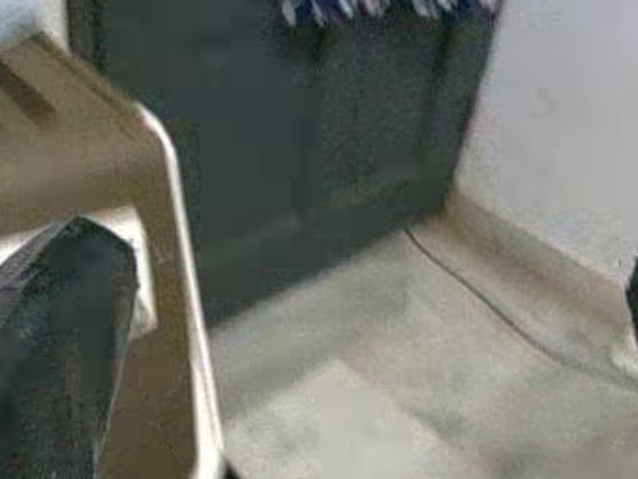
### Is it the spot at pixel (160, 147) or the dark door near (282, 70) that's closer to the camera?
spot at pixel (160, 147)

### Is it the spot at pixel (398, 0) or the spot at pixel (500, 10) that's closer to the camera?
spot at pixel (398, 0)

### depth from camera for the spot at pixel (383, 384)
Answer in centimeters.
115.8

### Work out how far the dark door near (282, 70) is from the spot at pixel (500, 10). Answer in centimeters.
49.7

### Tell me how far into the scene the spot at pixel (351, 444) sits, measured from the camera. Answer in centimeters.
105.8

